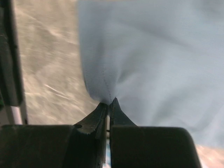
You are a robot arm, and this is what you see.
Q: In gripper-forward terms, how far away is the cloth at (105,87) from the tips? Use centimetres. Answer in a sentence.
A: The fingertips would draw level with the cloth at (105,87) after a forward move of 1.6 centimetres.
